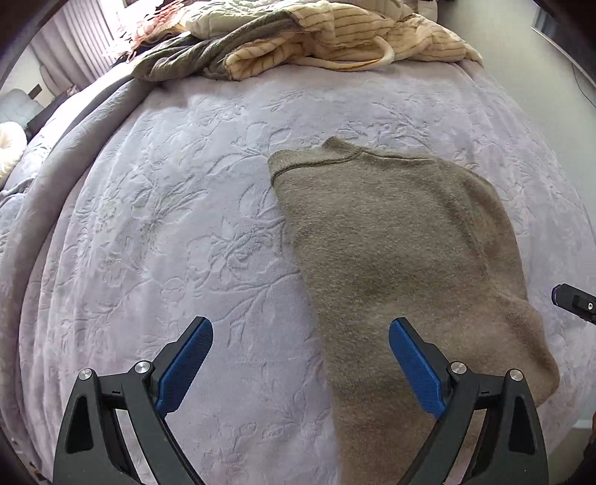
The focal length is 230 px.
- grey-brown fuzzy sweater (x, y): 391,239
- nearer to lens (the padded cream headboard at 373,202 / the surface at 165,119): Not visible.
